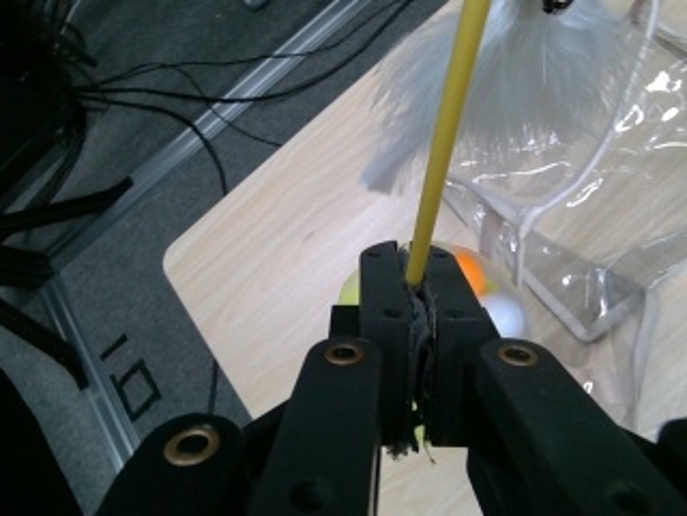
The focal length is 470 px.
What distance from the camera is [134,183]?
52.47 inches

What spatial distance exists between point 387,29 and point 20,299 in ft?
4.172

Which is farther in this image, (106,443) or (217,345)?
(106,443)

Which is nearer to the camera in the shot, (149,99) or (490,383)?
(490,383)

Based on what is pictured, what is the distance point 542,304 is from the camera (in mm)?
399

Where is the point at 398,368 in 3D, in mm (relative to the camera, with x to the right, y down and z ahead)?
(10, 21, 87)

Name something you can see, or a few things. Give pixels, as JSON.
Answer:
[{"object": "white feather tuft", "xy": [509, 80]}, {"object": "thin yellow rod", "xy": [447, 140]}]

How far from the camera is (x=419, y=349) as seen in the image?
9.1cm

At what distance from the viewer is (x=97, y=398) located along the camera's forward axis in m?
1.238

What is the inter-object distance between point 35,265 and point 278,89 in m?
0.832

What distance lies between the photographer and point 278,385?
0.457 meters

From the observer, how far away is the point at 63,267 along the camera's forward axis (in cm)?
135.2

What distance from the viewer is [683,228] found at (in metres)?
0.376

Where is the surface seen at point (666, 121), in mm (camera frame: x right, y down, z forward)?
(284, -120, 394)

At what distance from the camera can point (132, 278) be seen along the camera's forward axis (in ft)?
4.187

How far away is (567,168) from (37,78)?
146.1cm

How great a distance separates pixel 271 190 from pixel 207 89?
963mm

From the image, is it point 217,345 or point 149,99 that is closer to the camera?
point 217,345
